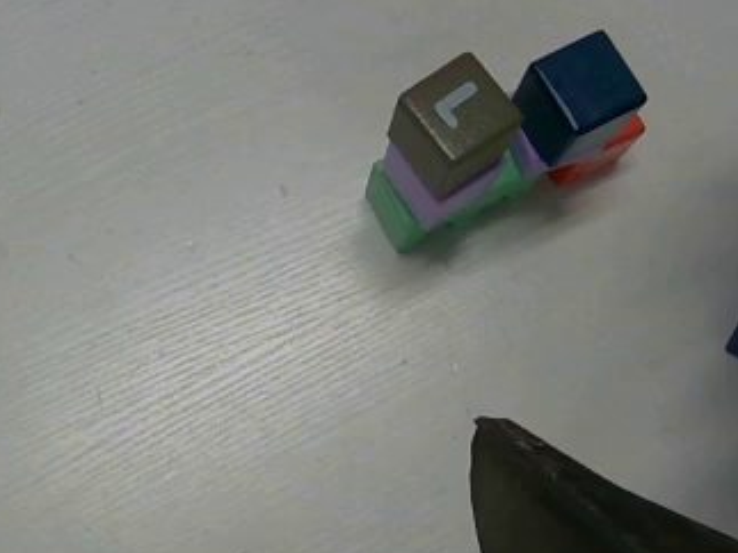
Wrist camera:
If I drew a straight line from point column 519, row 547 to the tower located at column 483, row 156, how long would it be?
188 millimetres.
camera to point column 389, row 158 distance pls
321 millimetres.
Kindly provide the distance between point column 629, row 3 and point column 554, row 108.
125 millimetres.
What's the range from the camera to point column 245, row 309?
355 millimetres.
the depth at the tower located at column 483, row 156?
297 millimetres.
